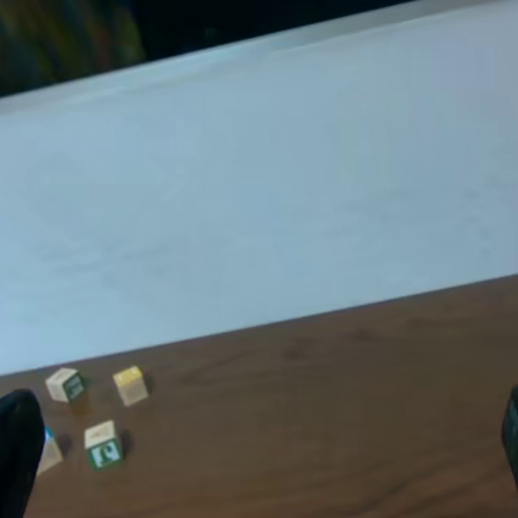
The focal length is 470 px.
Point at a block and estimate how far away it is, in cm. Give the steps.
Location: (102, 446)
Opposite edges: (96, 425), (108, 467)
Size in the image = √((108 - 96)² + (467 - 425)²) = 44 px
Actual size ≈ 4.2 cm
Depth = focal length × actual size / size in the image = 470 × 4.2 / 44 = 44.9 cm
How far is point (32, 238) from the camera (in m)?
0.62
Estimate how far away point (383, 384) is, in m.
0.50
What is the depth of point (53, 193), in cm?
60.1
